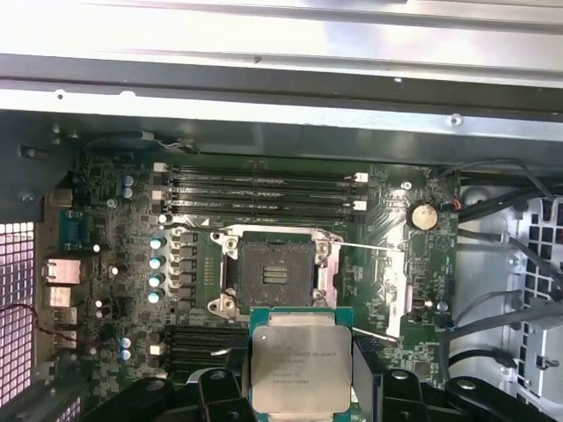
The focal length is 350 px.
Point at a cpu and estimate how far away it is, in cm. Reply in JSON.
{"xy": [299, 364], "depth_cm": 14.4}
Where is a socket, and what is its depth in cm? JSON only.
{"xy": [274, 273], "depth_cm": 27.1}
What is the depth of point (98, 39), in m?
0.281
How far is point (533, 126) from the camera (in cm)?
12.5
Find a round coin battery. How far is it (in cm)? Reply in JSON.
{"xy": [424, 215], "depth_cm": 27.0}
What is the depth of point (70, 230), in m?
0.261
